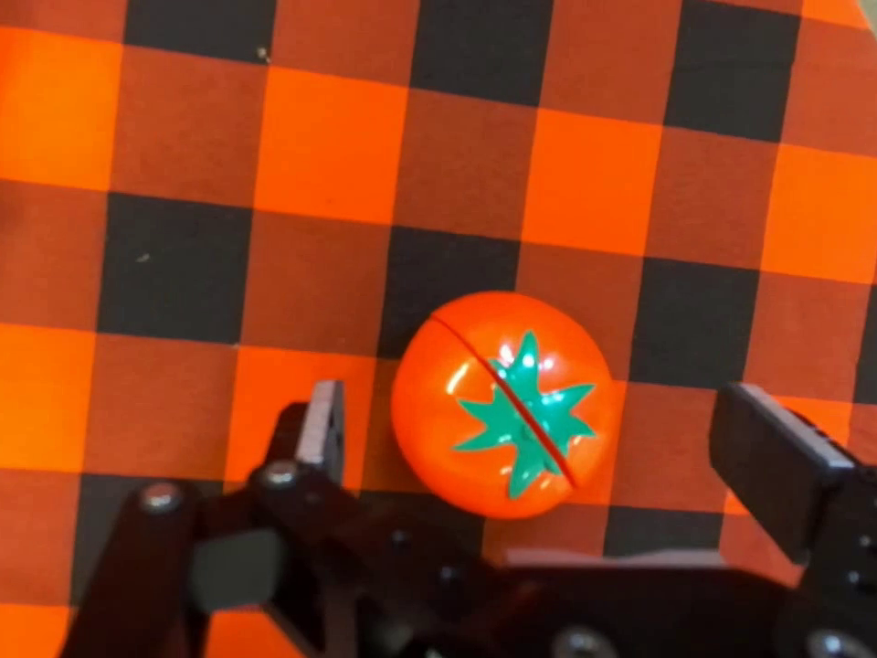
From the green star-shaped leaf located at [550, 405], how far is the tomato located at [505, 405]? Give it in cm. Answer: Roughly 1.3 cm.
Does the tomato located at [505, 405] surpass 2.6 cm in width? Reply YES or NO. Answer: YES.
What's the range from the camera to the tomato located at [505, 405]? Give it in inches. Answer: Roughly 7.0 in.
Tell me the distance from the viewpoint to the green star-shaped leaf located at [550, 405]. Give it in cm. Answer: Roughly 18.0 cm.
